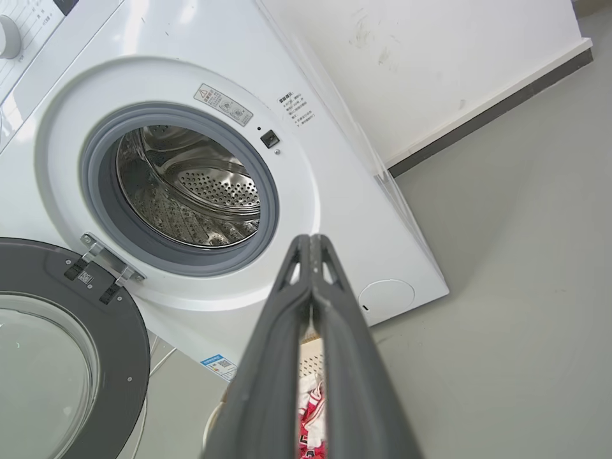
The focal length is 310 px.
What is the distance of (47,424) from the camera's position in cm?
49.8

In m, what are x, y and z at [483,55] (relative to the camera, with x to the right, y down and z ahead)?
(0.516, -0.507, 0.899)

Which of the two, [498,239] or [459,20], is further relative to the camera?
[459,20]

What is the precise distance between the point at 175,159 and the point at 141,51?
52.9cm

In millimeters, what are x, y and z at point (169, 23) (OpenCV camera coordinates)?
(-168, -252, 377)

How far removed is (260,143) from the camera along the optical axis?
1.578 feet

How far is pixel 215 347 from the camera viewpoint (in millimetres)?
751

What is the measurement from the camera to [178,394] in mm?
1029

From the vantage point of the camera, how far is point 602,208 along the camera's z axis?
58.6 centimetres

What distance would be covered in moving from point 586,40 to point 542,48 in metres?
0.13

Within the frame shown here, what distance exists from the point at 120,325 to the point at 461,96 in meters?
1.09

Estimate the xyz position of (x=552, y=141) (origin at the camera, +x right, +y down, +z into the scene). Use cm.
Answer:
(62.1, -22.2, 78.0)

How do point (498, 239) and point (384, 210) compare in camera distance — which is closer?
point (384, 210)

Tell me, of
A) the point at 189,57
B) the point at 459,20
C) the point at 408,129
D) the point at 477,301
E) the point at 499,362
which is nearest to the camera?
the point at 189,57

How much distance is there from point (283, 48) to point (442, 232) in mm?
608

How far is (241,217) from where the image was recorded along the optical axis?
3.246 feet

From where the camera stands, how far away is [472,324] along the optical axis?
59.3cm

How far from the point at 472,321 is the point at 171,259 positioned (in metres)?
0.60

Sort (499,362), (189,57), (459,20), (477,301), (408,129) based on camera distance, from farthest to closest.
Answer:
(408,129), (459,20), (477,301), (499,362), (189,57)

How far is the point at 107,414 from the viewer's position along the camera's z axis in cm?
55.8

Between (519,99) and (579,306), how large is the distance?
2.399 ft

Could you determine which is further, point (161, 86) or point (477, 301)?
point (477, 301)

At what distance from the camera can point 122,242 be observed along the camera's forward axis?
1.992ft
